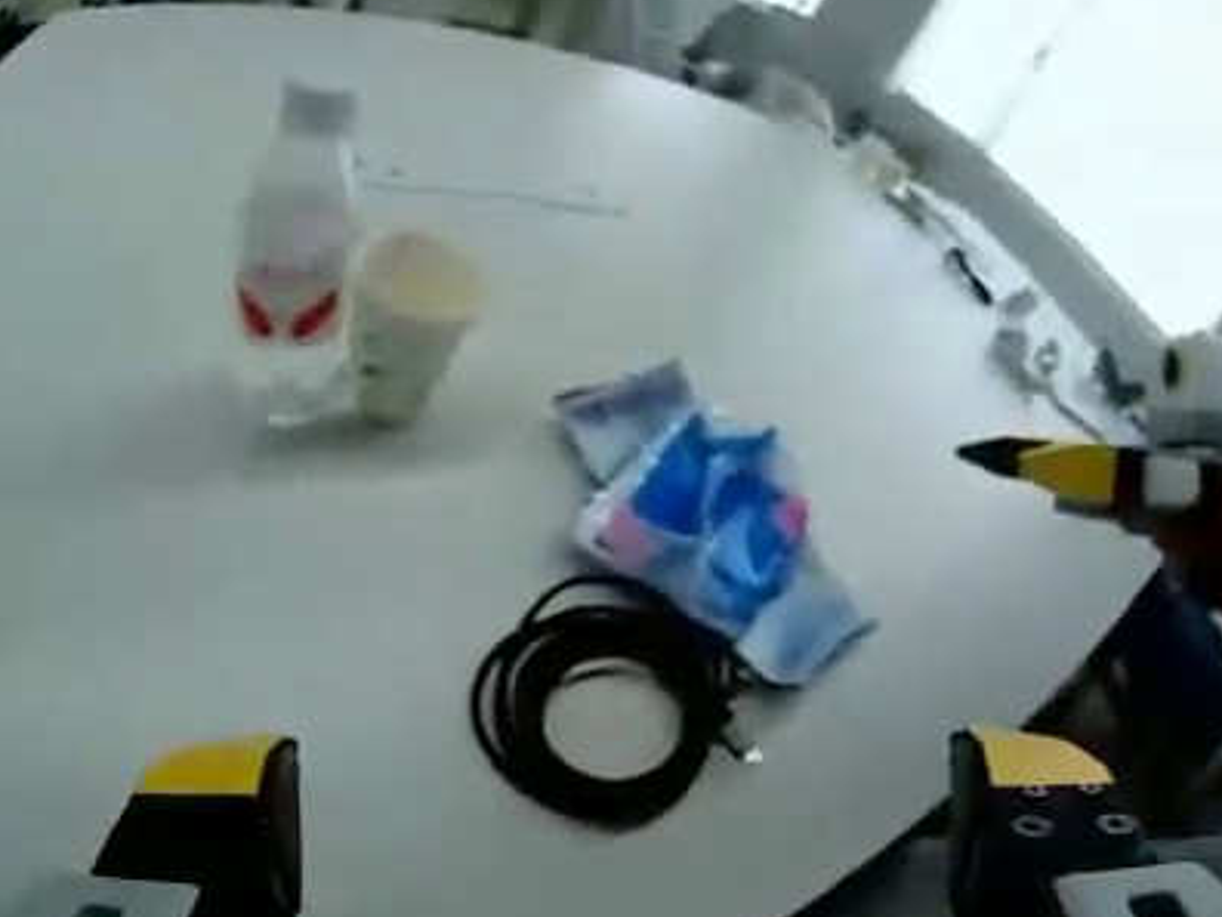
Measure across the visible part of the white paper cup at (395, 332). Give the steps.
Physical size ≈ 9.7 cm
Edges: (358, 408), (441, 242)
Size in pixels = √((441 - 358)² + (408 - 242)²) = 186 px
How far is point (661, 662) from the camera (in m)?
0.307
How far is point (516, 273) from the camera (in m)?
0.480
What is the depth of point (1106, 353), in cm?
116.0
